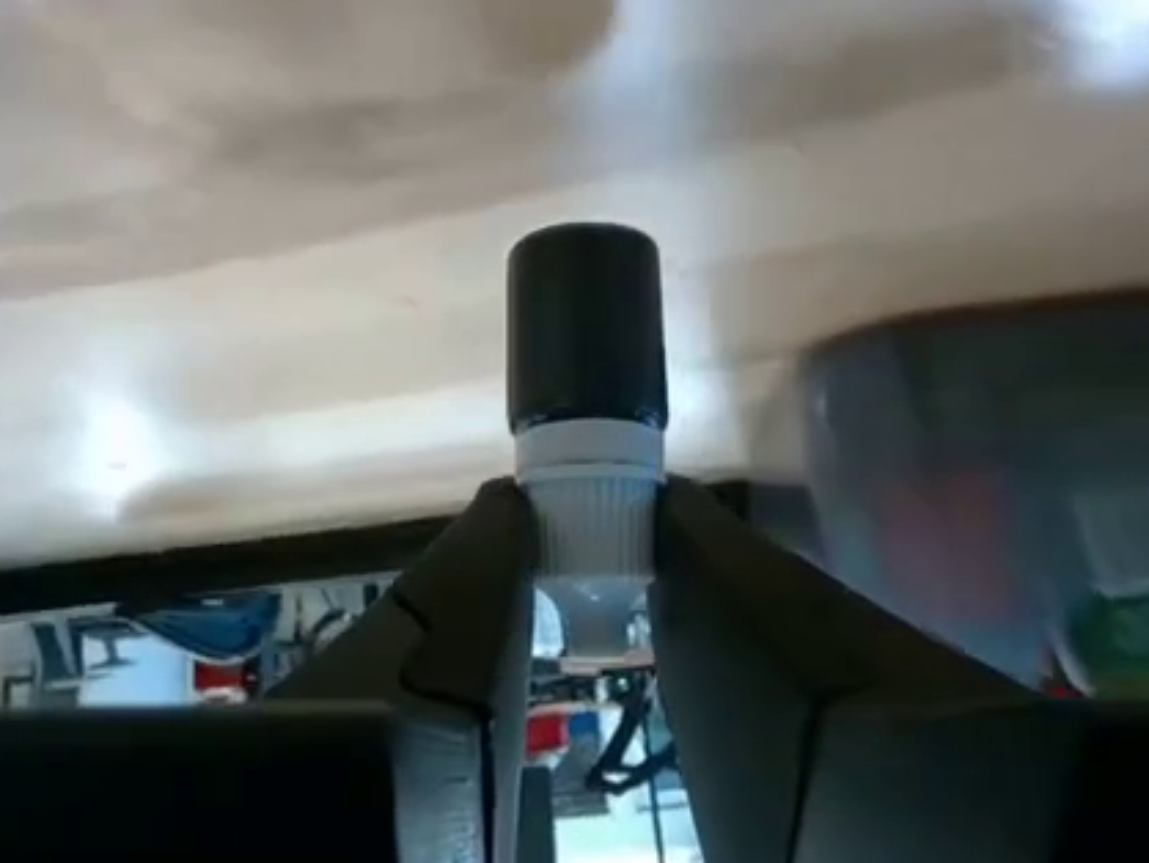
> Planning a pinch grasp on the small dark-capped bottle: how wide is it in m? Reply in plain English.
The small dark-capped bottle has a width of 0.016 m.
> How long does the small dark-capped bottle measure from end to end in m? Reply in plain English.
The span of the small dark-capped bottle along its longest direction is 0.049 m.
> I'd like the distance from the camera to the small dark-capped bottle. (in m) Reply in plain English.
The depth of the small dark-capped bottle is 0.097 m.
